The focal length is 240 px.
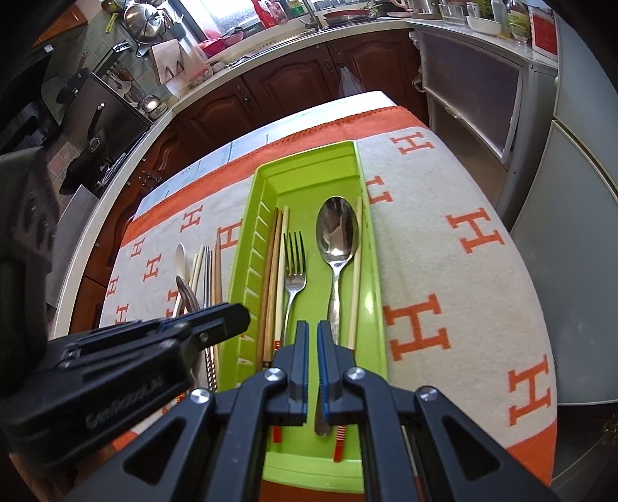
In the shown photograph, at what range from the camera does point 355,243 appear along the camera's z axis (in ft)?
0.666

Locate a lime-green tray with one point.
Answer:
(309, 149)

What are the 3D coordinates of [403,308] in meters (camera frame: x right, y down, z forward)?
(0.074, 0.034, 0.175)

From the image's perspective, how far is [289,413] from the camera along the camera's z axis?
6.5 cm

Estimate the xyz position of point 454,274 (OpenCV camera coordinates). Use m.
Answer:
(0.120, 0.007, 0.170)

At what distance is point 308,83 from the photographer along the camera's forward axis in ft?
2.492

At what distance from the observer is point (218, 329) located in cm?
11.2

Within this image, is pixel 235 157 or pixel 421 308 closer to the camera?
pixel 421 308

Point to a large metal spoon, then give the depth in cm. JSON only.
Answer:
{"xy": [338, 228], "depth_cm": 20.3}

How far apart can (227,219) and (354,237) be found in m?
0.188

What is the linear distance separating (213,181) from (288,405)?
1.330ft

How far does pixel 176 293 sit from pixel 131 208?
20.77 inches

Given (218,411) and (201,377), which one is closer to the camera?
(218,411)

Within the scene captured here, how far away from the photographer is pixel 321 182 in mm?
269

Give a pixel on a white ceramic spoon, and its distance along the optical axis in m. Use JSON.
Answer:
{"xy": [180, 257], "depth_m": 0.293}

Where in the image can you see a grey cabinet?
(471, 93)

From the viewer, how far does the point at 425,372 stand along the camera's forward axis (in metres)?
0.146

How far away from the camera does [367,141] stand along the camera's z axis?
0.286 m

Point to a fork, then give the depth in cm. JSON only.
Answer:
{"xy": [296, 267], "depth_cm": 22.4}

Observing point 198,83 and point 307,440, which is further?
point 198,83

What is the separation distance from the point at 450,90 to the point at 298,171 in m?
0.750

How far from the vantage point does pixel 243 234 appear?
8.35 inches
